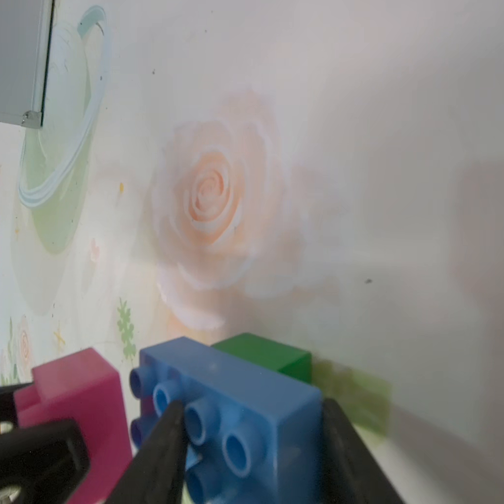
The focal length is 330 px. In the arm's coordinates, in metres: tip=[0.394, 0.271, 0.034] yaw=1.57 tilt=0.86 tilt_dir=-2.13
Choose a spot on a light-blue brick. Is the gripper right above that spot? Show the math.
Light-blue brick: at (252, 411)
Spot straight below the gripper: (253, 411)
Gap right in the picture ≈ 0.005 m
Gap up in the picture ≈ 0.005 m
Picture right, in the arm's axes = (cos(yaw), sin(yaw)) = (cos(1.57), sin(1.57)) = (0.001, 1.000)
Picture up, in the arm's axes = (-sin(yaw), cos(yaw)) = (-1.000, 0.001)
Move = gap right × picture right + gap up × picture up = 0.005 × (0.001, 1.000) + 0.005 × (-1.000, 0.001) = (-0.005, 0.005) m
Goal = tip + move = (0.394, 0.271) + (-0.005, 0.005) = (0.389, 0.276) m
Length of the move = √((-0.005)² + 0.005²) = 0.007 m
Lined up (within 0.02 m)? 0.007 < 0.02, so yes
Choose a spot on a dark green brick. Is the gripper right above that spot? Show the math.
Dark green brick: at (275, 356)
Spot straight below the gripper: (253, 411)
Gap right in the picture ≈ -0.010 m (measured in the arm's xy plane; from this camera angle, the point appears right of the landing spot)
Gap up in the picture ≈ 0.006 m
Picture right, in the arm's axes = (cos(yaw), sin(yaw)) = (cos(1.57), sin(1.57)) = (0.001, 1.000)
Picture up, in the arm's axes = (-sin(yaw), cos(yaw)) = (-1.000, 0.001)
Move = gap right × picture right + gap up × picture up = -0.010 × (0.001, 1.000) + 0.006 × (-1.000, 0.001) = (-0.006, -0.010) m
Goal = tip + move = (0.394, 0.271) + (-0.006, -0.010) = (0.388, 0.261) m
Length of the move = √((-0.006)² + (-0.010)²) = 0.012 m
Lined up (within 0.02 m)? 0.012 < 0.02, so yes
